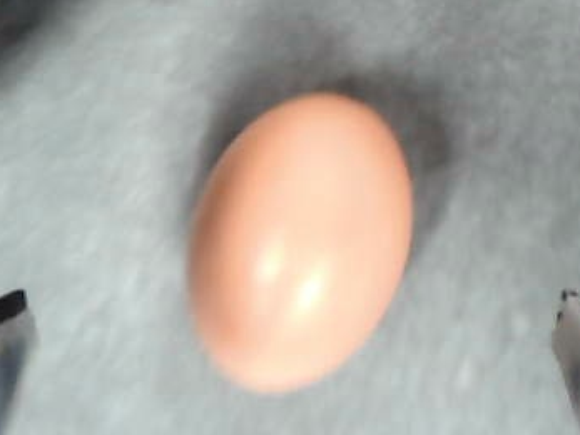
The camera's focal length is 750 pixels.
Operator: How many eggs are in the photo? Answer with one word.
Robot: One
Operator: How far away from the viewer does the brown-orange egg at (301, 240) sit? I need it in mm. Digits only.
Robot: 139
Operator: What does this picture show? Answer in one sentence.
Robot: It shows a brown egg resting on a grey surface between the two fingertips of a gripper.
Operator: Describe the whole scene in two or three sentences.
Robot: A smooth, shiny light-brown egg lies on a soft-looking grey surface, with bright highlights on its shell and a soft shadow around it. The tips of a gripper's two fingers show at the left and right edges of the photo. A dark patch is visible in the top left corner.
